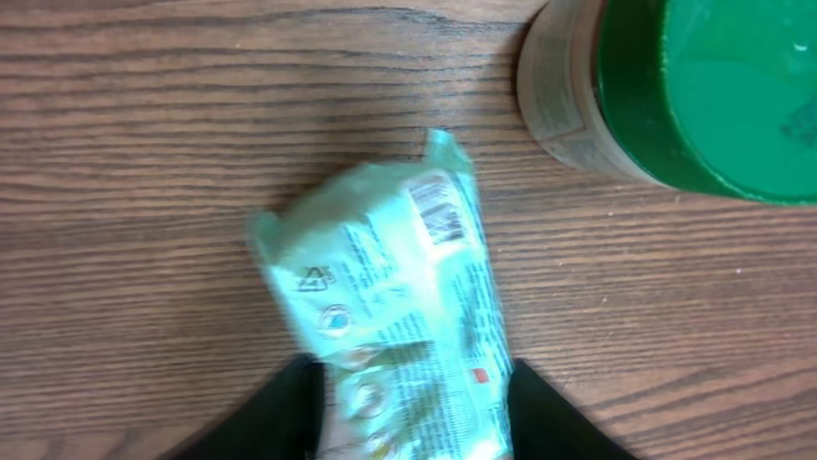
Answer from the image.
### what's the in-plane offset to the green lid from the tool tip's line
5.5 cm to the right and 6.5 cm up in the end effector's frame.

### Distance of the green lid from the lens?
I'd say 7.4 cm.

